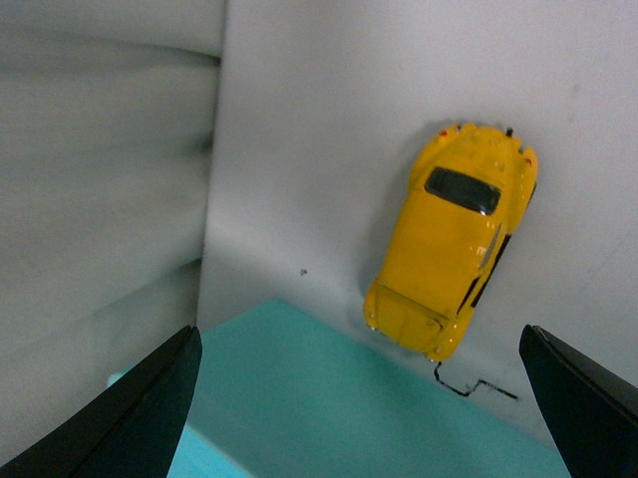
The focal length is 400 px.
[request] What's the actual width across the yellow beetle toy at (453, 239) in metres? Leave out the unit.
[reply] 0.040
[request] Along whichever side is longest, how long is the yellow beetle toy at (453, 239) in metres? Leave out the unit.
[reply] 0.095
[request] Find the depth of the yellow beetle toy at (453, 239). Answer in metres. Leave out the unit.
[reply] 0.144
